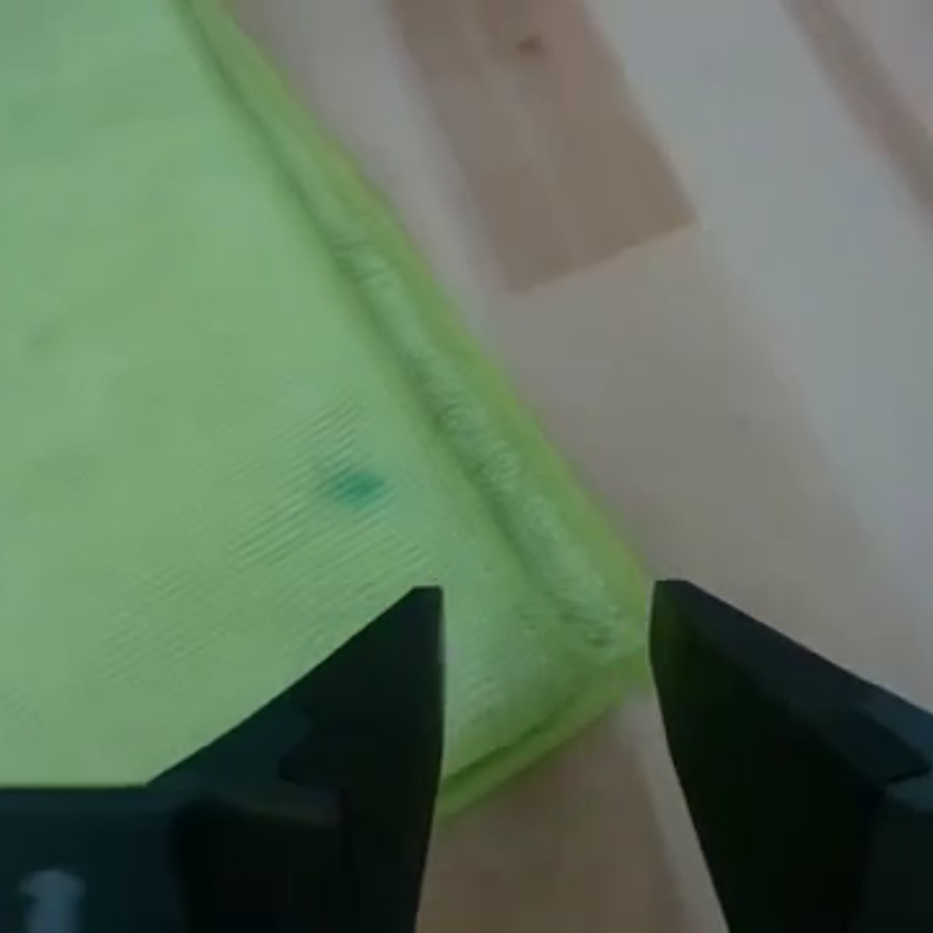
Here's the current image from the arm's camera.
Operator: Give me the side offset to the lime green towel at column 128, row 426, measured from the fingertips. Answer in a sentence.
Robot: Lining my fingers up with the lime green towel takes a sideways move of 7.9 cm left.
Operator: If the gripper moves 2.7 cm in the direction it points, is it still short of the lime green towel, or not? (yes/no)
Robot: yes
